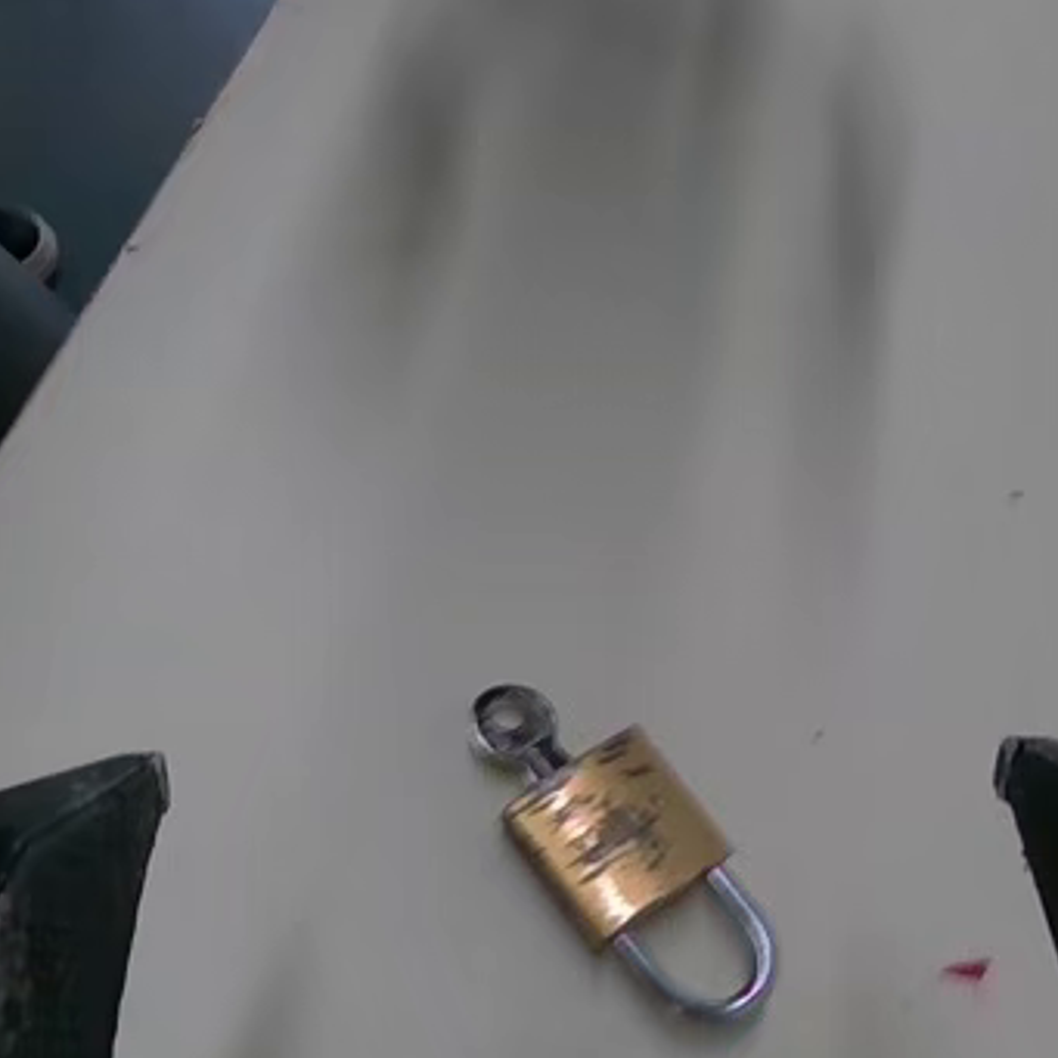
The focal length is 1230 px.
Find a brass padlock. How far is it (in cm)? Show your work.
Location: (612, 829)
Endpoints: (508, 687), (748, 1015)
Span in the image = √((748 - 508)² + (1015 - 687)²) = 406 px
Real span ≈ 5.7 cm
Depth = focal length · real span / span in the image = 1230 · 5.7 / 406 = 17.3 cm
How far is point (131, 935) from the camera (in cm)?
9.6
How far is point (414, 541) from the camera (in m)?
0.192
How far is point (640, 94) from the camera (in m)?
0.235
